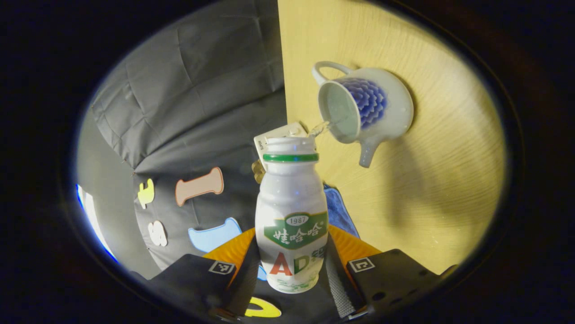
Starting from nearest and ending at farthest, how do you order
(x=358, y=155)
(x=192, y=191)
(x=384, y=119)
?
(x=384, y=119) → (x=358, y=155) → (x=192, y=191)

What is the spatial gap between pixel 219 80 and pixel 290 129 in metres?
0.49

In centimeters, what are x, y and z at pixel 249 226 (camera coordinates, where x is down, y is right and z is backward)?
(29.7, -17.4, -54.9)

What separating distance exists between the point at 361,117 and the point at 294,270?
0.535ft

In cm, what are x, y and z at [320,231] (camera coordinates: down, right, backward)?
(5.8, 2.3, -9.9)

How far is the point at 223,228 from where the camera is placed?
53.6 centimetres

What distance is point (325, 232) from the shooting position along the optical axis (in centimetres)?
10.4

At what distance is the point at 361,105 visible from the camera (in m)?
0.11

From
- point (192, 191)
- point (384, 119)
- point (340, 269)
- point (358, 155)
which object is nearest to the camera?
point (340, 269)

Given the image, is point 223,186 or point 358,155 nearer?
point 358,155

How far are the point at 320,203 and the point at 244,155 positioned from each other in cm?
68.5

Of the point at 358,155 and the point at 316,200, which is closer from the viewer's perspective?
the point at 316,200

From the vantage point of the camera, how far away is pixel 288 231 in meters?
0.09

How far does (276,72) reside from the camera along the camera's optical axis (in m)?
0.60

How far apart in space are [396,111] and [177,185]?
3.103 ft

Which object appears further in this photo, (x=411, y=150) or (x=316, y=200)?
(x=411, y=150)

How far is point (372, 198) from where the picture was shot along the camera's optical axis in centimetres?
27.7

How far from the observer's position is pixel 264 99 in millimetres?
760

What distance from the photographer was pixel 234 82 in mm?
578

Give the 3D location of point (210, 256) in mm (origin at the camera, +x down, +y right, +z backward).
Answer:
(79, -61, -75)

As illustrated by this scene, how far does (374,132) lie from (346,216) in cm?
36.1

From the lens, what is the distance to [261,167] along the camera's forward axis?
1.720ft

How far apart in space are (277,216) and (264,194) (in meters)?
0.02
